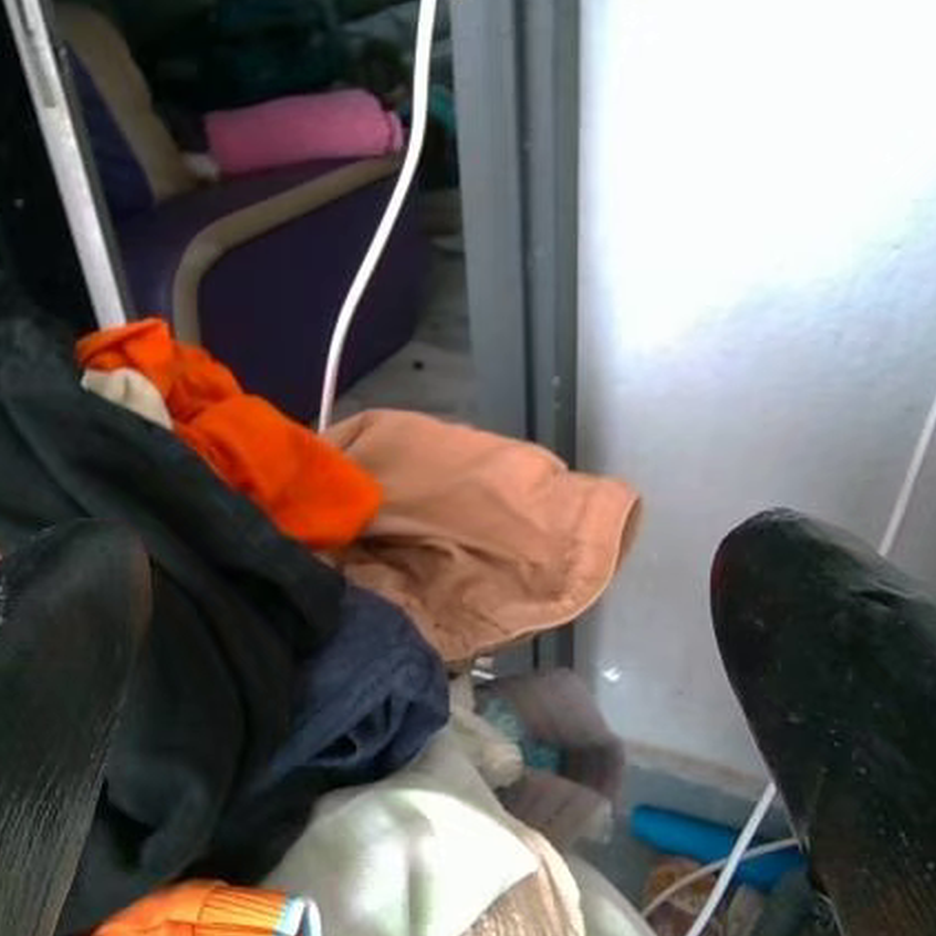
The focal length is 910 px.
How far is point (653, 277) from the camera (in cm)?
72.0
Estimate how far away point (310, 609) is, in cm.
27.7
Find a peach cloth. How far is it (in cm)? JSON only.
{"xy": [317, 496], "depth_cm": 39.3}
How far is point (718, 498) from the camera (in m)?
0.792
